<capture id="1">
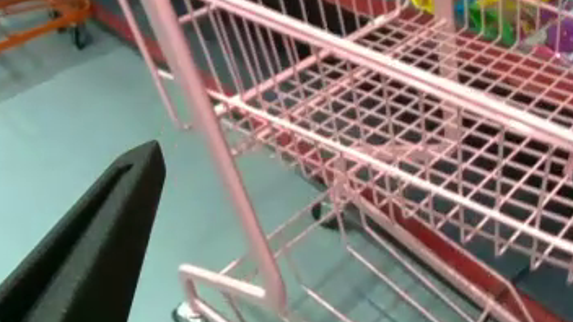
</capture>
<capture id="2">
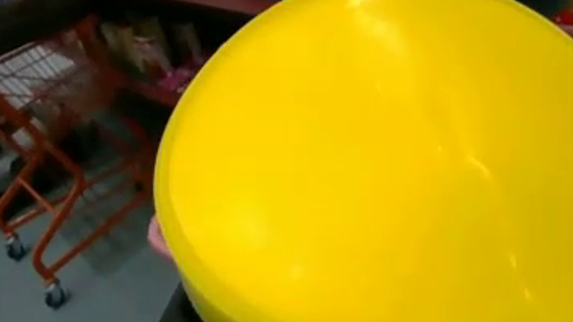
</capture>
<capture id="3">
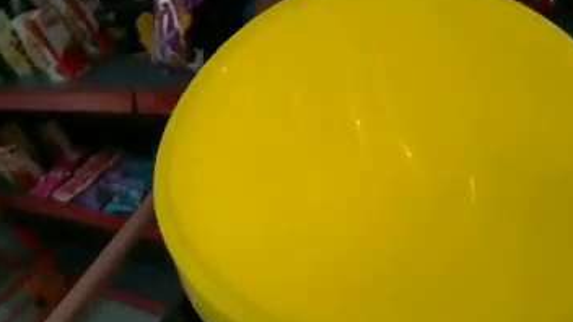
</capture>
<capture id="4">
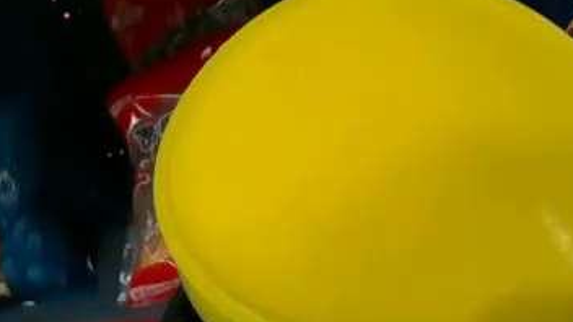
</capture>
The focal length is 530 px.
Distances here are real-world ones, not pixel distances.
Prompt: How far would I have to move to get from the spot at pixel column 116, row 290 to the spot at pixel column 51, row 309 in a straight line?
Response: 0.09 m

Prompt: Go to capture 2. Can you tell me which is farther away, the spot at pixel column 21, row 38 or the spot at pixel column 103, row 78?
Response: the spot at pixel column 103, row 78

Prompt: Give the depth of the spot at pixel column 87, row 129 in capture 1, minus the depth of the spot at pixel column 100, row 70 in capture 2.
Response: -0.51 m

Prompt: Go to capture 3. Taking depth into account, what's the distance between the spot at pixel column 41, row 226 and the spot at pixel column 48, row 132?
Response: 0.69 m

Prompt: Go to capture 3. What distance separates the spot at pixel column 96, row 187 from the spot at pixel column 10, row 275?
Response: 0.98 m

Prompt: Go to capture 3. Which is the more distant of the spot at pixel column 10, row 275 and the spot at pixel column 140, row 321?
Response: the spot at pixel column 10, row 275

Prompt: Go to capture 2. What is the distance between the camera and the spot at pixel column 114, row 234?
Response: 2.02 m

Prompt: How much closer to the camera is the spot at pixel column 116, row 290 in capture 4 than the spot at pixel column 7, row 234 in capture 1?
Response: 0.68 m

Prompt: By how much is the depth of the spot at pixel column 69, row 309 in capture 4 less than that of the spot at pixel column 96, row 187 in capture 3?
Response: 0.91 m

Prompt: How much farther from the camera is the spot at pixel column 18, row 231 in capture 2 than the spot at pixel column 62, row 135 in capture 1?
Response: 0.70 m

